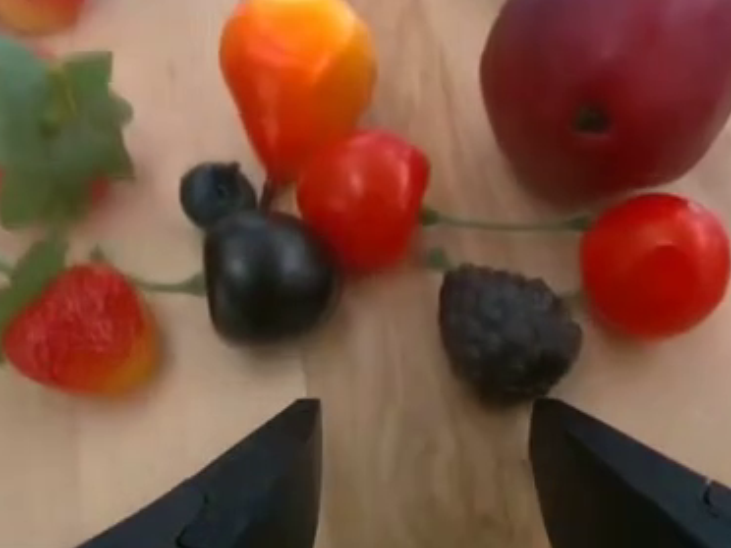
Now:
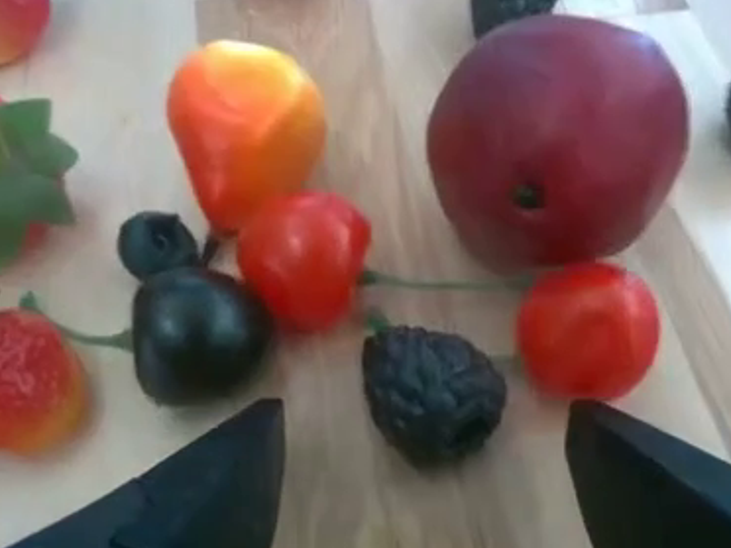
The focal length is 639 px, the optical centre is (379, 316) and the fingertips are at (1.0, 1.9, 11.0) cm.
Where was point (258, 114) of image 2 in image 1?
[312, 57]
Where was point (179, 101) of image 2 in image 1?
[231, 48]
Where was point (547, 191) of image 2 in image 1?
[608, 115]
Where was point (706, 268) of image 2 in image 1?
out of view
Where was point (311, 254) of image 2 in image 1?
[372, 193]
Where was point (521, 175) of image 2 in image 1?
[581, 100]
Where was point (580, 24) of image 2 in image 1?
out of view
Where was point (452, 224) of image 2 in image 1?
[508, 159]
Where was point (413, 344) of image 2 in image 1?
[481, 279]
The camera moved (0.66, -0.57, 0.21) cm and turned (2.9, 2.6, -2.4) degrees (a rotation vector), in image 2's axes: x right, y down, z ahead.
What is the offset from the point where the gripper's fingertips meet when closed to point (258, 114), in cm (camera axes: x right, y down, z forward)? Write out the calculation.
In image 1: (312, 57)
Lens distortion: small
Corrected for the turn = (312, 57) rotated by (-2.9, -2.6, 2.4) degrees = (294, 90)
Parallax in x = 294 - 258 = 36 px
Pixels from centre = 294 - 379 = -85 px
Depth = (focal length × move right - pixels from centre × move ahead) / parallax = (639 × 0.66 - (-85) × 0.21) / 36 = (421.74 - (-17.85)) / 36 = 439.59 / 36 = 12.2 cm
Right of the camera = (x - centre x) × depth / focal length = (258 - 379) × 12.2 / 639 = -2.3 cm
Down from the camera = (y - centre y) × depth / focal length = (114 - 316) × 12.2 / 639 = -3.9 cm
From the fingertips = (right, down, depth) - fingertips = (-2.3, -3.9, 12.2) - (1.0, 1.9, 11.0) = (-3.3, -5.8, 1.2) cm
Would the fingertips close on that exact spot? no
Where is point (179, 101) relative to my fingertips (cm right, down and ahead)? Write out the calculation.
In image 1: (231, 48)
Lens distortion: small
Corrected for the turn = (231, 48) rotated by (-2.9, -2.6, 2.4) degrees = (214, 76)
Parallax in x = 214 - 179 = 35 px
Pixels from centre = 214 - 379 = -165 px
Depth = (focal length × move right - pixels from centre × move ahead) / parallax = (639 × 0.66 - (-165) × 0.21) / 35 = (421.74 - (-34.65)) / 35 = 456.39 / 35 = 13.0 cm
Right of the camera = (x - centre x) × depth / focal length = (179 - 379) × 13.0 / 639 = -4.1 cm
Down from the camera = (y - centre y) × depth / focal length = (101 - 316) × 13.0 / 639 = -4.4 cm
From the fingertips = (right, down, depth) - fingertips = (-4.1, -4.4, 13.0) - (1.0, 1.9, 11.0) = (-5.1, -6.3, 2.0) cm
Would the fingertips close on that exact spot? no
